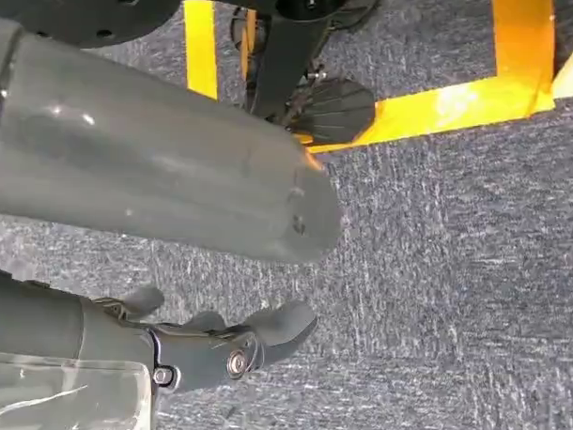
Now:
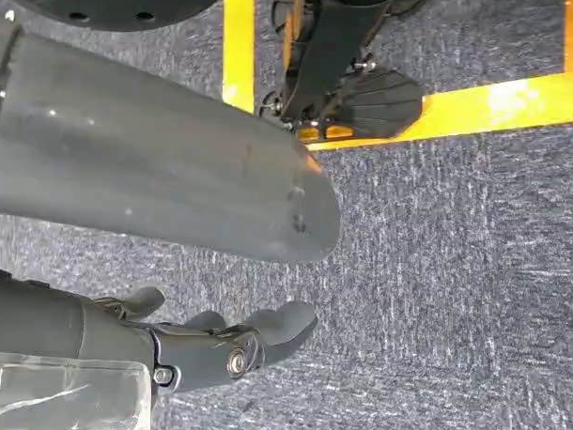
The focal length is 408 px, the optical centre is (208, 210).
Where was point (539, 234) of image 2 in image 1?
[488, 225]
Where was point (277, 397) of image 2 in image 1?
[258, 400]
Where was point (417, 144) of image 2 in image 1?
[373, 147]
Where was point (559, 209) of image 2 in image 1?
[503, 201]
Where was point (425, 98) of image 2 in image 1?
[377, 104]
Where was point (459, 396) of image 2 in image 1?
[428, 383]
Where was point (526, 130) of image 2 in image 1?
[469, 130]
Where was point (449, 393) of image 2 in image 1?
[419, 382]
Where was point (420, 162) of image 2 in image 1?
[377, 164]
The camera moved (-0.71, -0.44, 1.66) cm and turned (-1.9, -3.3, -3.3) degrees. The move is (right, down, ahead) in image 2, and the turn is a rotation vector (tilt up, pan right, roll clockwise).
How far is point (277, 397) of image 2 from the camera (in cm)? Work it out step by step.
Match in image 1: (258, 400)
Lens distortion: small
With the camera's turn undone = (258, 400) rotated by (1.9, 3.3, 3.3) degrees = (271, 388)
Shift in y = 388 − 397 = -9 px, too small to triangulate
Estimated depth ≈ 62.1 cm
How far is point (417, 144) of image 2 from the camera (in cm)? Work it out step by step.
Match in image 1: (373, 147)
Lens distortion: small
With the camera's turn undone = (373, 147) rotated by (1.9, 3.3, 3.3) degrees = (406, 142)
Shift in x = 406 − 417 = -11 px
Pixels from centre = 406 − 208 = 198 px
Depth = (focal length × move right − pixels from centre × move ahead) / shift = (408 × (-0.71) − 198 × 1.66) / (-11) = (-289.68 − 328.68) / (-11) = -618.36 / (-11) = 56.2 cm
